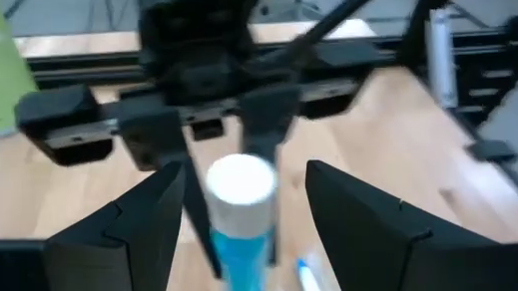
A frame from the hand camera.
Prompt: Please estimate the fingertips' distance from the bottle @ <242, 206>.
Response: 1.8 centimeters

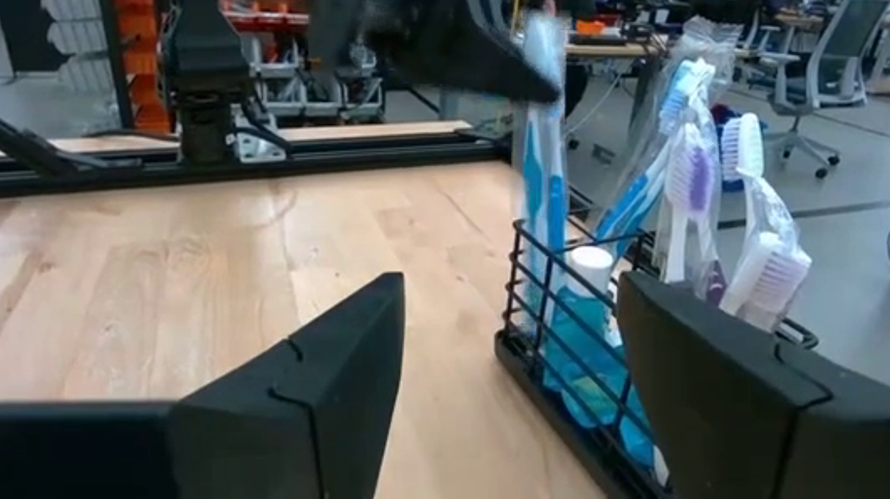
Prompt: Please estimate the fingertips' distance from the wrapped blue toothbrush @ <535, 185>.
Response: 21.2 centimeters

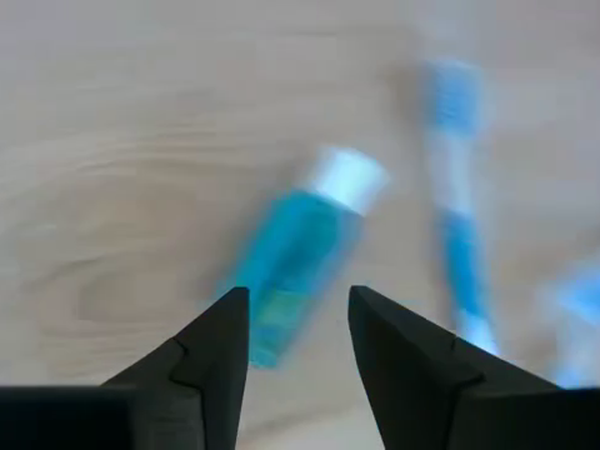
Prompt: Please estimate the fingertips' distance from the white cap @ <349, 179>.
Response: 7.9 centimeters

